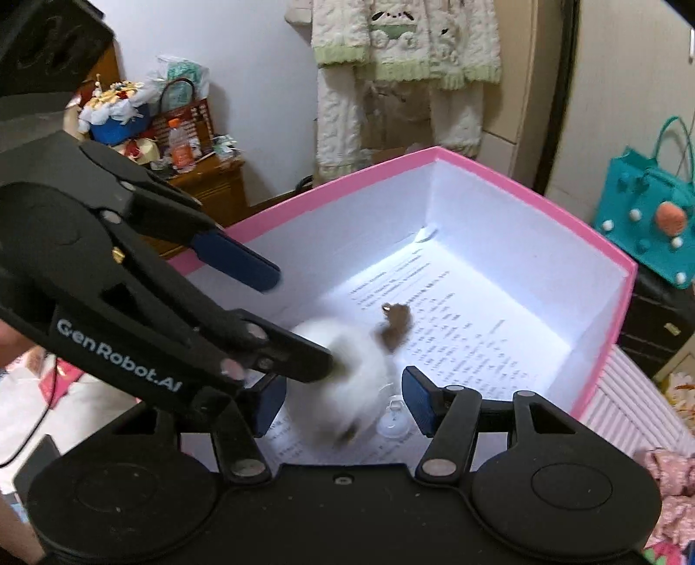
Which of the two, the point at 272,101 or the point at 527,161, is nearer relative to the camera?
the point at 527,161

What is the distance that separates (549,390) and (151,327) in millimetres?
268

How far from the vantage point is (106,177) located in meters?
0.101

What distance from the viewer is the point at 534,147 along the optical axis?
90.5 cm

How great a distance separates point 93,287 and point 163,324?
0.068ft

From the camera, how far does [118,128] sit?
0.714 m

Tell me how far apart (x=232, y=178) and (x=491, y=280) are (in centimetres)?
87.1

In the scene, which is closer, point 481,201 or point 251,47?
point 481,201

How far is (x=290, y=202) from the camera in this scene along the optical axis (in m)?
0.207

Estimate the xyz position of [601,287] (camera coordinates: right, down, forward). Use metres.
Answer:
(0.203, -0.011, 0.193)

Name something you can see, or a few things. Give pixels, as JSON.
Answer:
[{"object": "counter", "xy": [626, 391]}]

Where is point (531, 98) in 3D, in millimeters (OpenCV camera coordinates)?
(602, -650, 747)

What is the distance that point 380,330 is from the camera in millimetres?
272

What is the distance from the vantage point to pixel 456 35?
0.633 meters

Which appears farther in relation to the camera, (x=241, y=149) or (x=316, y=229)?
(x=241, y=149)

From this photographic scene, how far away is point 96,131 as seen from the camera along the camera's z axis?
2.214 feet

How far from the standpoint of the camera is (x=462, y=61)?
2.242 feet

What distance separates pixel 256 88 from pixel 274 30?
26.8 centimetres
